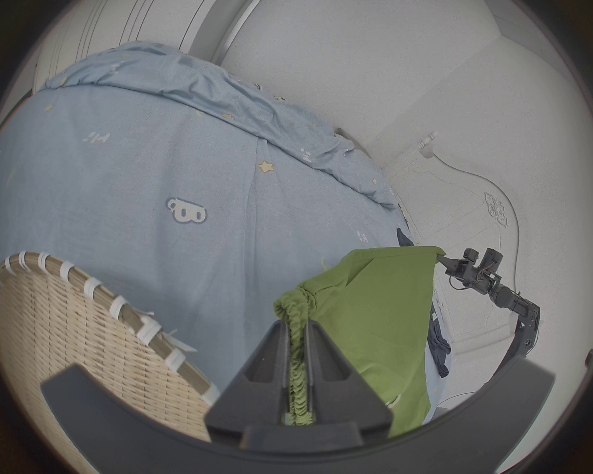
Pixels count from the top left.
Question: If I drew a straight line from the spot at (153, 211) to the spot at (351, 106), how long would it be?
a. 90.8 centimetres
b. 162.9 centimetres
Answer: b.

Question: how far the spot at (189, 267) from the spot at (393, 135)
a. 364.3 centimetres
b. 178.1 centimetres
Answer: b.

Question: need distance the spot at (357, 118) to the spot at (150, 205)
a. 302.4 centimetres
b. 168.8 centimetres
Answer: b.

